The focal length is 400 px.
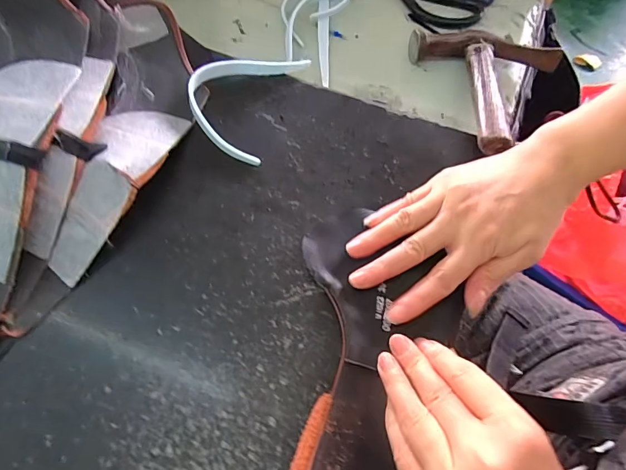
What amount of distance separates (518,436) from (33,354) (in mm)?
277

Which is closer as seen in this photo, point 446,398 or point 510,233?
point 446,398

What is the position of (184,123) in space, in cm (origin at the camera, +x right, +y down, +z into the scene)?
(-10.7, -9.2, 33.0)

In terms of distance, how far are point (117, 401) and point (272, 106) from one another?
251 mm

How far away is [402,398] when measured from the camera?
0.217 m

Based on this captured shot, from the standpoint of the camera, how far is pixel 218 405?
240 mm

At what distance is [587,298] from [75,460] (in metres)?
0.706

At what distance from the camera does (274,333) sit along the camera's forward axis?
259 millimetres

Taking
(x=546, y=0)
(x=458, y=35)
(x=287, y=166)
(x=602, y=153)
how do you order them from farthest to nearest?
1. (x=546, y=0)
2. (x=458, y=35)
3. (x=287, y=166)
4. (x=602, y=153)

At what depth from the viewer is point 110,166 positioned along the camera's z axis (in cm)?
27.1

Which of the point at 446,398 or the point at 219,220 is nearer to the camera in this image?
the point at 446,398

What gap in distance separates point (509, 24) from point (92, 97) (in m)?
0.427

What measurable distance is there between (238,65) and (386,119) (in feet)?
0.455

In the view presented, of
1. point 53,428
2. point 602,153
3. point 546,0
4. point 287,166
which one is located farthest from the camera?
point 546,0

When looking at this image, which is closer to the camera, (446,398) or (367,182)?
(446,398)

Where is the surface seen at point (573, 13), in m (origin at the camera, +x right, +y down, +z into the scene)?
(1.098, -0.934, 1.677)

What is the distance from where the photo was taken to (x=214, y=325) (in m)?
0.261

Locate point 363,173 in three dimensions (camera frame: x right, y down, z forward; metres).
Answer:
(0.040, -0.049, 0.315)

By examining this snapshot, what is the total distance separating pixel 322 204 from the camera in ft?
0.995

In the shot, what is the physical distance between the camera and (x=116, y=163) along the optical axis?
275mm

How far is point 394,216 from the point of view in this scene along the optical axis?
0.277 metres

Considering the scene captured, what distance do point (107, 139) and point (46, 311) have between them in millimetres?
124

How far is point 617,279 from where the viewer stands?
21.30 inches
